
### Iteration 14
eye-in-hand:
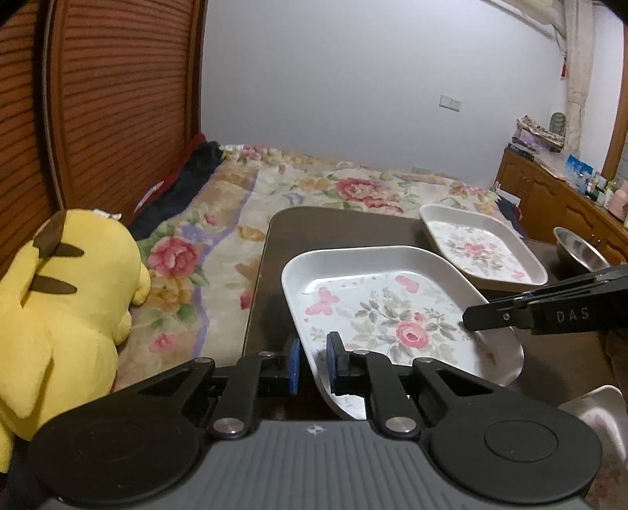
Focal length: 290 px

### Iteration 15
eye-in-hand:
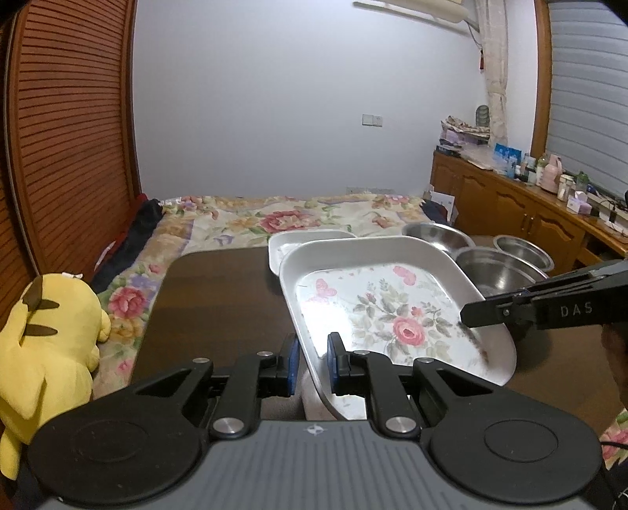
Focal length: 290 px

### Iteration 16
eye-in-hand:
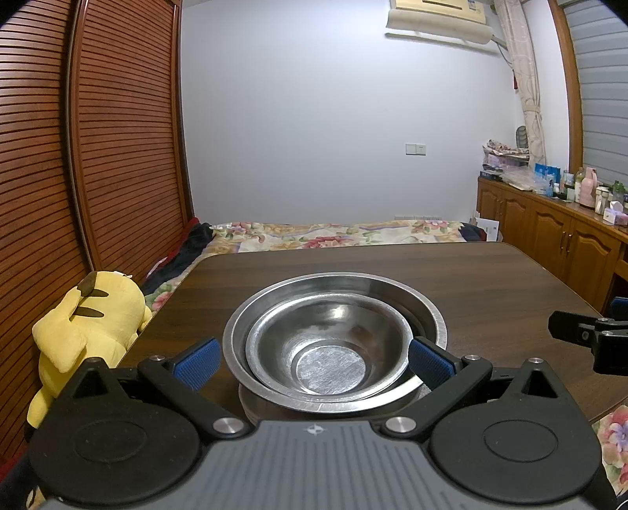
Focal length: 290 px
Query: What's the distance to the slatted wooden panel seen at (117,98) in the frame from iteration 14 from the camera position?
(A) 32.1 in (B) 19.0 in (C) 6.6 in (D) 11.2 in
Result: (B) 19.0 in
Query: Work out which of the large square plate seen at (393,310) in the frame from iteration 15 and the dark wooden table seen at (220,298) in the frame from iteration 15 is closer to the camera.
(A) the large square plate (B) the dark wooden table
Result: (A) the large square plate
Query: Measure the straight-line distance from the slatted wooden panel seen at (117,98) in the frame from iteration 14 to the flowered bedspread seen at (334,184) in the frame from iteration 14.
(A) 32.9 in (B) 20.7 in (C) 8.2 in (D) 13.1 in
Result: (A) 32.9 in
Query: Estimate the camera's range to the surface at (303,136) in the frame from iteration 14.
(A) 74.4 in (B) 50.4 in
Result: (A) 74.4 in
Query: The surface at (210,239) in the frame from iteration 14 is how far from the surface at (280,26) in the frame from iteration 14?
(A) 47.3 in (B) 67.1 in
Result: (B) 67.1 in
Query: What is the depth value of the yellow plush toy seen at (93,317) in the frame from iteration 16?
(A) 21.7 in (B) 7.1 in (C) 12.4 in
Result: (A) 21.7 in
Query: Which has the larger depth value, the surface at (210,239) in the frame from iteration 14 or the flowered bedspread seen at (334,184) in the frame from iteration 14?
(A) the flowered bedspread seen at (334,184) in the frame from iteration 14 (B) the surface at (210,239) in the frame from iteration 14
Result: (A) the flowered bedspread seen at (334,184) in the frame from iteration 14
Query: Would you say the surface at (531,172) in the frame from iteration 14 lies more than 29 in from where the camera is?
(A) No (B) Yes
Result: (B) Yes
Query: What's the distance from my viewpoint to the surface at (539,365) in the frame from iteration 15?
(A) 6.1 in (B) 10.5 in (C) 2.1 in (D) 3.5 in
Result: (B) 10.5 in
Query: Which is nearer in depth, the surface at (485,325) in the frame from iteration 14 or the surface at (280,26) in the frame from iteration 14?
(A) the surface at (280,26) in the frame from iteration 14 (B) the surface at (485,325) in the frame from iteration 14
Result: (B) the surface at (485,325) in the frame from iteration 14
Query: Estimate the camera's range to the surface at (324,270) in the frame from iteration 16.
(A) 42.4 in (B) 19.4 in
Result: (B) 19.4 in
